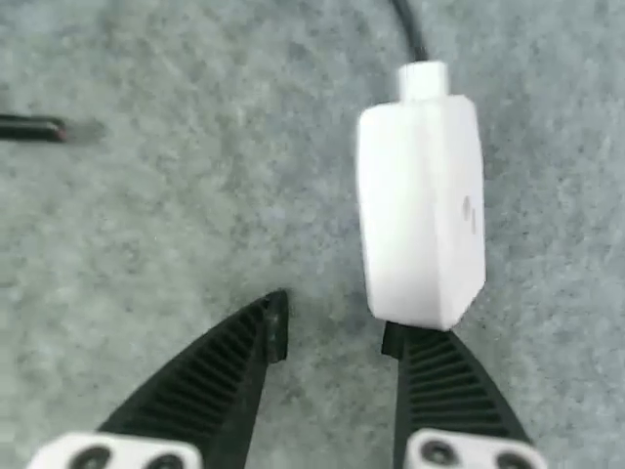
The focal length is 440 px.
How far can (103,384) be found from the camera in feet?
0.426

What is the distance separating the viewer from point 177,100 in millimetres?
124

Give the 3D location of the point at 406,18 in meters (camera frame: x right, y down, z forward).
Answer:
(0.032, -0.067, 0.142)

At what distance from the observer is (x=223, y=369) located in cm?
9.8

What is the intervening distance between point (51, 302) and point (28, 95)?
55 millimetres

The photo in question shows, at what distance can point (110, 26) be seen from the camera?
0.116 m

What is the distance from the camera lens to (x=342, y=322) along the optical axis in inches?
5.85

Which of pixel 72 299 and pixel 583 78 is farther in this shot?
pixel 583 78

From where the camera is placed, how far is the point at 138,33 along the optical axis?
0.386ft

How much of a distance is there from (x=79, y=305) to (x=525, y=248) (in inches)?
6.09

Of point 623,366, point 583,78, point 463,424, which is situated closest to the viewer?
point 463,424

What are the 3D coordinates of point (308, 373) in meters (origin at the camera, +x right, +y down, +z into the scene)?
(0.000, 0.047, 0.146)

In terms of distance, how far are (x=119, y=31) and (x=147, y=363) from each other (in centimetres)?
9.3

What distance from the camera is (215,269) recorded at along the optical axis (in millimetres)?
135

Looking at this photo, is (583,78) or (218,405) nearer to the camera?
(218,405)

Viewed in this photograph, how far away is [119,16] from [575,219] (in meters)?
0.174

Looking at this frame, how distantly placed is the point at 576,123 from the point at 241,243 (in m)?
0.135

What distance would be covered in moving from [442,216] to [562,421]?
0.456 feet

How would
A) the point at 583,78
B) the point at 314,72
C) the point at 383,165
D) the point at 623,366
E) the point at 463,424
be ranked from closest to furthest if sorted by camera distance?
the point at 463,424
the point at 383,165
the point at 314,72
the point at 583,78
the point at 623,366

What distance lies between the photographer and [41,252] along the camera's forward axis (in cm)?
11.9

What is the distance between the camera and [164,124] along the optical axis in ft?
0.405

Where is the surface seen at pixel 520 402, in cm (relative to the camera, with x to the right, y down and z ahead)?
(8.6, 7.0, 17.9)

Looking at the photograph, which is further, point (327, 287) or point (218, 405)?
point (327, 287)
